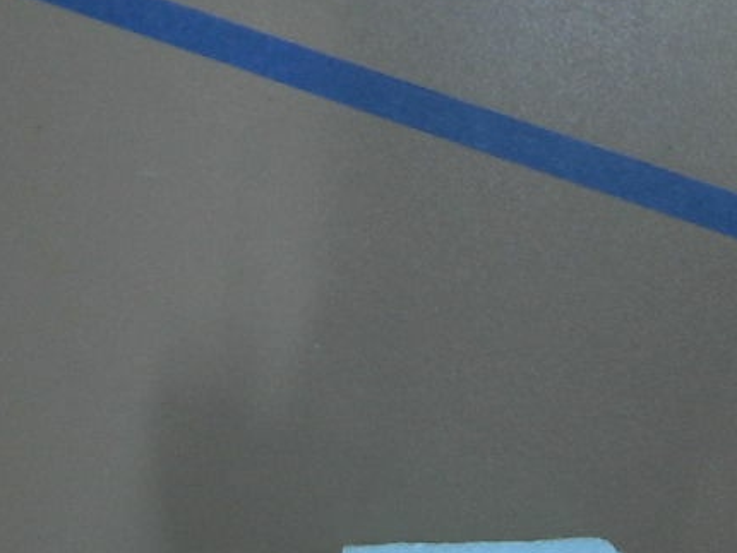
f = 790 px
the camera and point (x=299, y=504) less than 10 cm apart? True or false? -> false
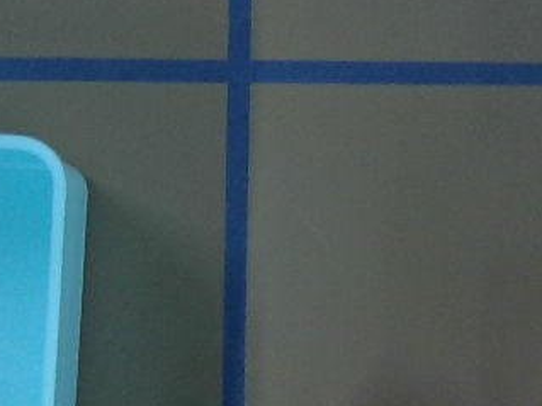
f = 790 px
the camera and point (x=73, y=281) less than 50 cm apart? True or false? -> true
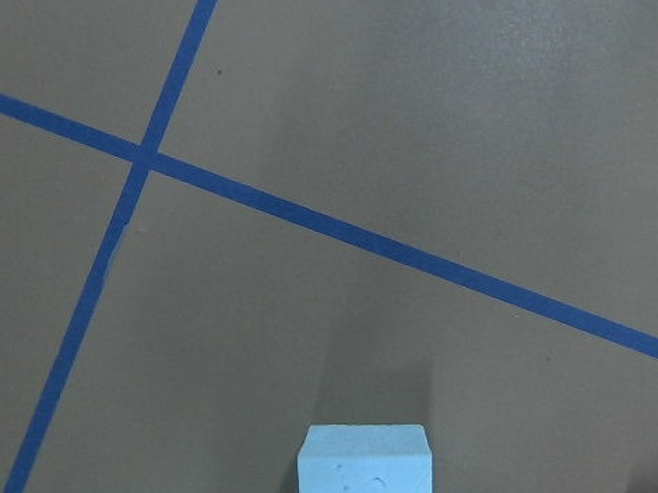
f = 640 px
the camera and point (x=136, y=172) less than 20 cm apart? True or false? -> false
